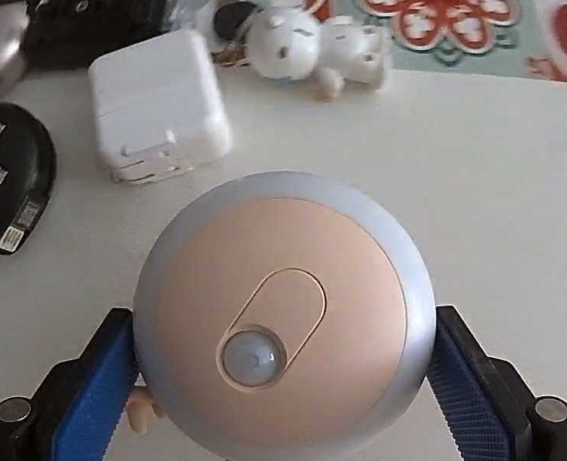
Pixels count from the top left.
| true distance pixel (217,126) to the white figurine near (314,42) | 4.5 cm |
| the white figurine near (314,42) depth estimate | 15.5 cm |
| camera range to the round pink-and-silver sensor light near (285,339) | 9.3 cm |
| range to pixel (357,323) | 9.4 cm |
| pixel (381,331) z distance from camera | 9.5 cm |
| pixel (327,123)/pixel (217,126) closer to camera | pixel (217,126) |
